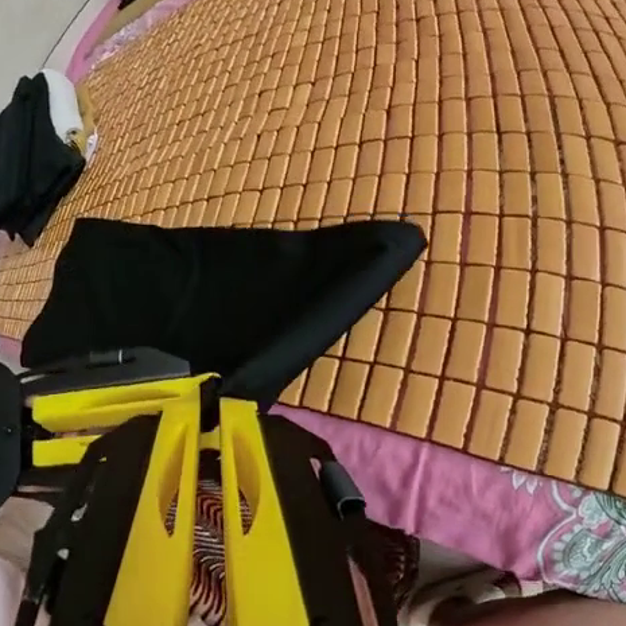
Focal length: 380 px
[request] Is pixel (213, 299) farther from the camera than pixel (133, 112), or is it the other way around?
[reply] Pixel (133, 112)
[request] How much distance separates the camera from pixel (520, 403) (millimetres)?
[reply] Around 214 mm
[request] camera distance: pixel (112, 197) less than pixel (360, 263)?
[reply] No
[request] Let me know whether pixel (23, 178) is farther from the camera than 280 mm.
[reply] Yes
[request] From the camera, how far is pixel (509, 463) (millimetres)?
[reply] Around 204 mm
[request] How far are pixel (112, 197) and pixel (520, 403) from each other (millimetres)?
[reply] Around 583 mm
